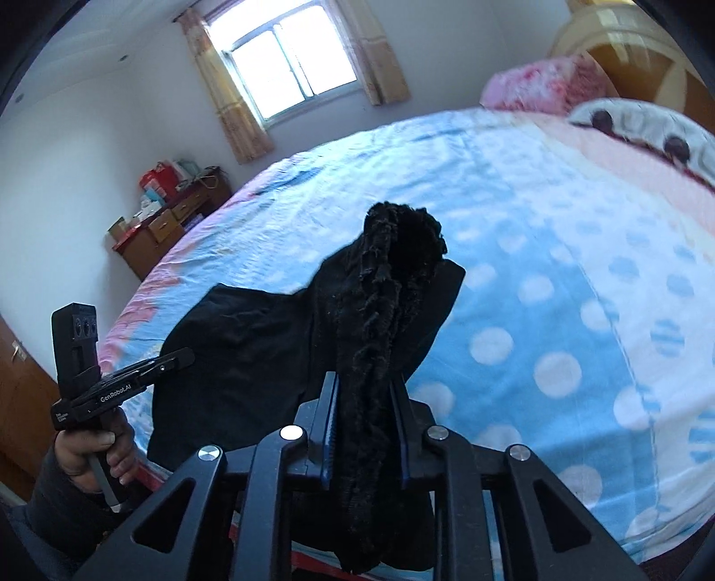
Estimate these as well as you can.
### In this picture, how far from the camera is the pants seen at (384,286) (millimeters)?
115 mm

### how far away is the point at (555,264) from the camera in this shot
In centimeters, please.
18.6 cm

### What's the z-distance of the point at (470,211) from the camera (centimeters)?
32.1 cm

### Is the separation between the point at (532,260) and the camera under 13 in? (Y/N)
Y

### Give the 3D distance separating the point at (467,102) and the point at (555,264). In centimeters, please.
226.3 cm

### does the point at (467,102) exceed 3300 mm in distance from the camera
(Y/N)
N

